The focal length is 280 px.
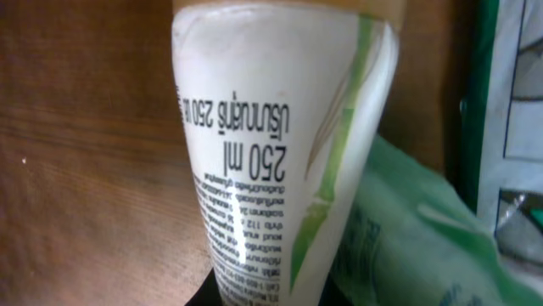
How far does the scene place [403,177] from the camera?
88mm

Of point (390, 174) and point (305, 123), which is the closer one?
point (305, 123)

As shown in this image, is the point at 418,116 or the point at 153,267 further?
the point at 153,267

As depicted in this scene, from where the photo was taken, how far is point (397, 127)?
0.094 metres

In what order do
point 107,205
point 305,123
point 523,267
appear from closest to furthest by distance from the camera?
point 305,123 → point 523,267 → point 107,205

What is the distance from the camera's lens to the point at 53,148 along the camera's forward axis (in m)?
0.174

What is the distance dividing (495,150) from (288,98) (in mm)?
66

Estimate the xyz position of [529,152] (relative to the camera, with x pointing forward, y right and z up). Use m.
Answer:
(0.073, 0.069, 0.000)

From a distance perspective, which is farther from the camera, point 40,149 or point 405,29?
point 40,149

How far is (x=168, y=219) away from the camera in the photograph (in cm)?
14.2

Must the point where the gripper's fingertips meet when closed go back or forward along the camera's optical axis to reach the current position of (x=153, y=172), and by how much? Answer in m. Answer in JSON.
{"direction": "forward", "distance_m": 0.047}

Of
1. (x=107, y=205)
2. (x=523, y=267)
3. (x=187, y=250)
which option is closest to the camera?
(x=523, y=267)

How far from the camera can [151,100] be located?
0.443ft

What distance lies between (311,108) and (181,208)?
107 mm

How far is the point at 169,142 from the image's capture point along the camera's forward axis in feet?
0.441

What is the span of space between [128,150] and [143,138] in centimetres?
1.4

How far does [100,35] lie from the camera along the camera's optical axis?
14.3 cm

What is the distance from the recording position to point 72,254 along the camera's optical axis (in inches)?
7.12

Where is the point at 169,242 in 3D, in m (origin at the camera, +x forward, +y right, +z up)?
(0.144, -0.055, -0.047)

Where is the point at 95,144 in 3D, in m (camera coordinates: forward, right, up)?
(0.157, -0.102, 0.006)

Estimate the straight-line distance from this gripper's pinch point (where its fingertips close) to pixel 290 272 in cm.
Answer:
3.6

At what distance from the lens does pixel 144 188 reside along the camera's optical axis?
5.77 inches

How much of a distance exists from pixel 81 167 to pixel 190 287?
0.098m

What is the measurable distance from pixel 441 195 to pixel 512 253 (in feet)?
0.086

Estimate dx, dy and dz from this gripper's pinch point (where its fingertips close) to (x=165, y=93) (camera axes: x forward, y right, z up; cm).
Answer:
(3.6, -5.0, 6.2)

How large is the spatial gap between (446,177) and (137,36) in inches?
5.73

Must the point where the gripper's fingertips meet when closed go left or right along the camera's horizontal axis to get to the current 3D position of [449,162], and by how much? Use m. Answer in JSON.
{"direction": "right", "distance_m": 0.058}
